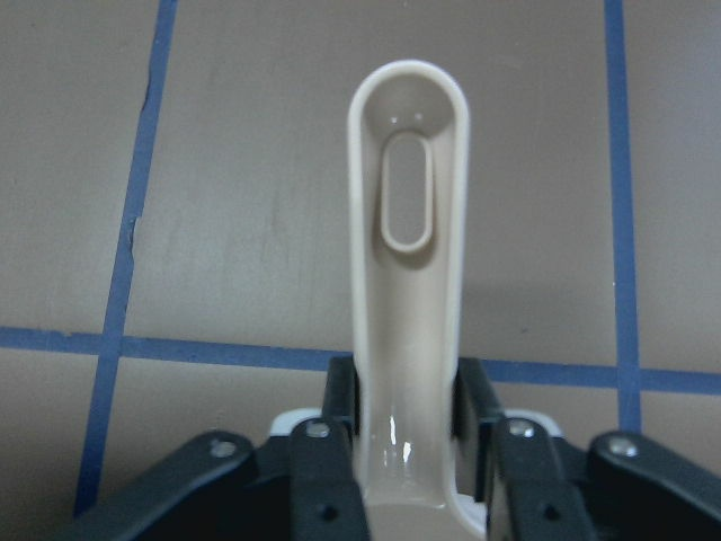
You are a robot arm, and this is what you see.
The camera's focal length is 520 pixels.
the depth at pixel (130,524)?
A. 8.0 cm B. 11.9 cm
A.
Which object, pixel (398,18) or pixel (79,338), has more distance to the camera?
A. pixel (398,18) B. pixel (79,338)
A.
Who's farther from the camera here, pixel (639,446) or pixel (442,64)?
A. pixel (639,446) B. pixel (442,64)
B.
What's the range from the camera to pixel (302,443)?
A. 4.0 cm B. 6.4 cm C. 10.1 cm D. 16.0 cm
C.
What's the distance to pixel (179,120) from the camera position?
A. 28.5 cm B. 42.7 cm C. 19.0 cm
A.
